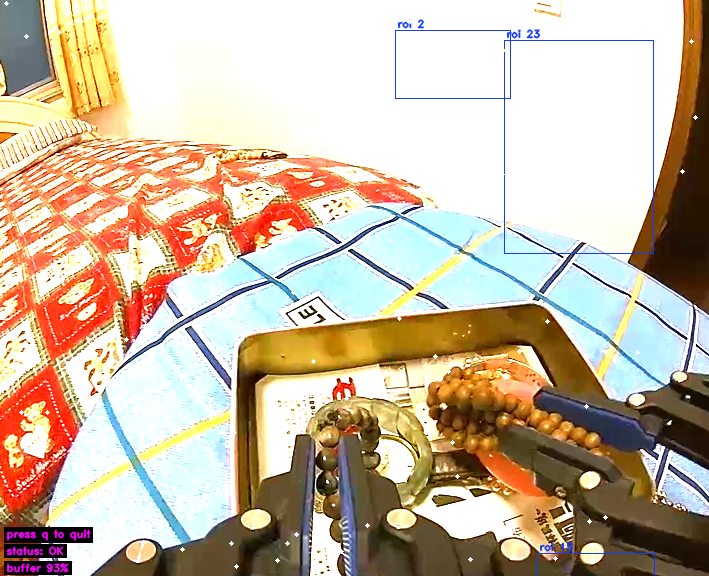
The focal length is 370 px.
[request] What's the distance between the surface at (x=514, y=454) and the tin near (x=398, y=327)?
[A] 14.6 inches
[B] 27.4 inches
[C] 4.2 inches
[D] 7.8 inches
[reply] C
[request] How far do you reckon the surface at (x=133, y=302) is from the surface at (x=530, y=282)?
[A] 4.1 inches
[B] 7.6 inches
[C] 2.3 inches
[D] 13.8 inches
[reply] D
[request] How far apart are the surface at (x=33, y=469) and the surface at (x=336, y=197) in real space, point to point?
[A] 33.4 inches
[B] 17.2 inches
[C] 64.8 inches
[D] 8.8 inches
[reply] B
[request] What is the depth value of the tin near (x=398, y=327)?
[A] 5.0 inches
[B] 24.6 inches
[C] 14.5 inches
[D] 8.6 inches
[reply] D
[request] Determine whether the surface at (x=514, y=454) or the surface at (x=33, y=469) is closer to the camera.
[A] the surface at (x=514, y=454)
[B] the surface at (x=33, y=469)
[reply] A
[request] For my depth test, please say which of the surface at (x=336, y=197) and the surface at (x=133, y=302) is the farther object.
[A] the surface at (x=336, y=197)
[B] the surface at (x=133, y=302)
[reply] A
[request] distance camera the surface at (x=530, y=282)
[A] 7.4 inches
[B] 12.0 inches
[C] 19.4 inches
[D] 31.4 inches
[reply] B
